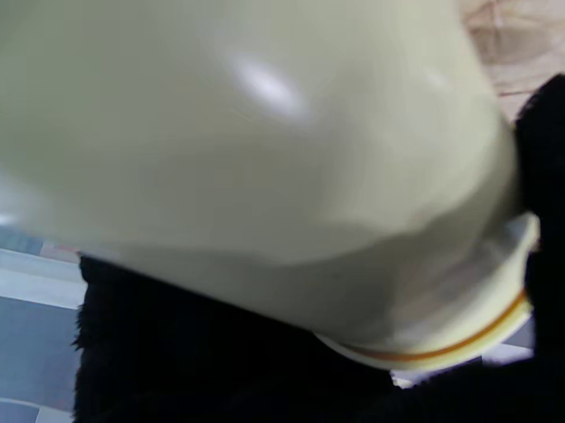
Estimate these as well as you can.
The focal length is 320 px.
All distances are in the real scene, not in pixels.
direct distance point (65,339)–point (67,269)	0.115 meters
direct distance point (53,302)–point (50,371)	0.108 meters
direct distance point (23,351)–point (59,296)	0.099 meters
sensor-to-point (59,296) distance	0.535 meters
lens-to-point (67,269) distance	0.546 meters
